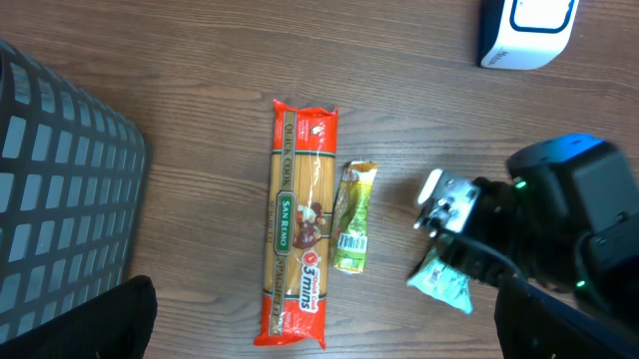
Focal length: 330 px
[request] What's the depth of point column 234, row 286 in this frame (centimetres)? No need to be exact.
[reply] About 43 centimetres.
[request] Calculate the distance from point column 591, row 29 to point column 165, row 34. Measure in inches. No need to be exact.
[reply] Estimated: 24 inches.
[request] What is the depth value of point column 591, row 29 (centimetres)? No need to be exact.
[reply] That's 46 centimetres.
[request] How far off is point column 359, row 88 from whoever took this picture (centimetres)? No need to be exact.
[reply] Estimated at 45 centimetres.
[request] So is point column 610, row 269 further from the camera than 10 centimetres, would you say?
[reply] Yep.
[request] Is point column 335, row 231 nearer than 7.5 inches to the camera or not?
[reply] Nope.
